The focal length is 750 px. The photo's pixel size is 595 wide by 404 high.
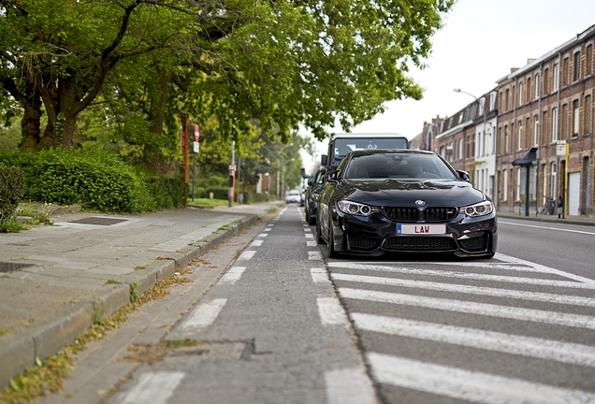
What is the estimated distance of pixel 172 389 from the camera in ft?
12.2

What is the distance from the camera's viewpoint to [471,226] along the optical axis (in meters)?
9.41

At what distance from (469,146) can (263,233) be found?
54.7 metres

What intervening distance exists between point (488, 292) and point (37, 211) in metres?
10.3

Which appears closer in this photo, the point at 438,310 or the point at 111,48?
the point at 438,310

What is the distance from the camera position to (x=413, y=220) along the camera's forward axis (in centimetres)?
932

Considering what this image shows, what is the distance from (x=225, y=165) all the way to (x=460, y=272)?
169ft

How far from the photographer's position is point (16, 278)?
21.2ft

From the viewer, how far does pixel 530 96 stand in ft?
162

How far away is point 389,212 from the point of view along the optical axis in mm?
9359

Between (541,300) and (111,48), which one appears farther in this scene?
(111,48)

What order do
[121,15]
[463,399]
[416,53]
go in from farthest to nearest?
[416,53] > [121,15] > [463,399]

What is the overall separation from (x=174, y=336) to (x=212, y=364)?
2.85 ft

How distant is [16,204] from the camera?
11.6 m

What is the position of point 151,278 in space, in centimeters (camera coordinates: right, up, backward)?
(-142, -74, -722)

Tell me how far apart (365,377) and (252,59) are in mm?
17115

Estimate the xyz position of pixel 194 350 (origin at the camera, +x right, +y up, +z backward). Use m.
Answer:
(-0.63, -0.91, -4.57)

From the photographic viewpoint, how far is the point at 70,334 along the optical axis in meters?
4.73

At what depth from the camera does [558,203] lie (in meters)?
40.2

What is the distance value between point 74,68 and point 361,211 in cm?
1244

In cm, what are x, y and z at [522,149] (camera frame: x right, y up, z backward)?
(1525, 358, -5062)

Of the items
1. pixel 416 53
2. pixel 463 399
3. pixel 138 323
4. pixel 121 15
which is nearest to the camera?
pixel 463 399

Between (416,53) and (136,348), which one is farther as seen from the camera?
(416,53)
